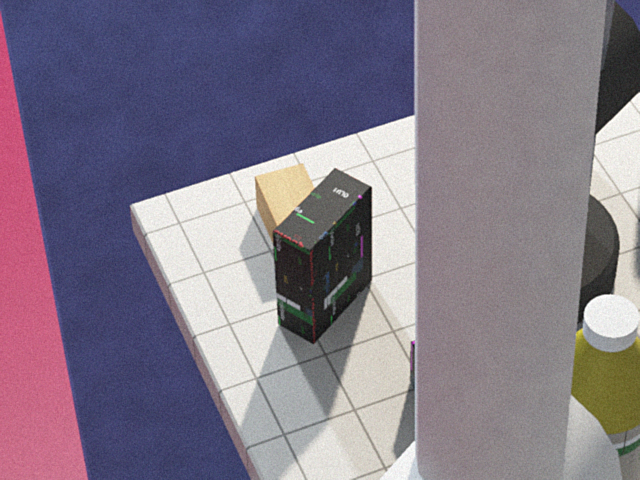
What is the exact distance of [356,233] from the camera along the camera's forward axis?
4.344ft

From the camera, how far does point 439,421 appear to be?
3.398 feet

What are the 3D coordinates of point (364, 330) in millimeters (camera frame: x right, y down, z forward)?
(29, 59, 1355)

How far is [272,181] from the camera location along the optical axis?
1399mm

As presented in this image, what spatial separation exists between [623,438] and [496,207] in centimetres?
32.2

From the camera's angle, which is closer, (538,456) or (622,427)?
(538,456)

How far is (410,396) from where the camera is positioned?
132.0 cm

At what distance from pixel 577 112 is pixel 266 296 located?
0.530 meters

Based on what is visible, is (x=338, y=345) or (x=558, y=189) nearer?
(x=558, y=189)

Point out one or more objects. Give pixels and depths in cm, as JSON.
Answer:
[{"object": "box", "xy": [323, 255], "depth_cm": 129.6}]

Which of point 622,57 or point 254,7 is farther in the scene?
point 254,7

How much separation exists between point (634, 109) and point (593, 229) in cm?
15.3

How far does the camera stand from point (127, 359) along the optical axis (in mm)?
2043

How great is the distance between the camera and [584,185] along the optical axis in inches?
36.37

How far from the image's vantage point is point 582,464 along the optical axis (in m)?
1.113

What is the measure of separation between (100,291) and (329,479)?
0.713m

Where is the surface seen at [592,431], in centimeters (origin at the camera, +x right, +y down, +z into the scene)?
(14.7, 10.3, 111.9)

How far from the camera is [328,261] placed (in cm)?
130.7
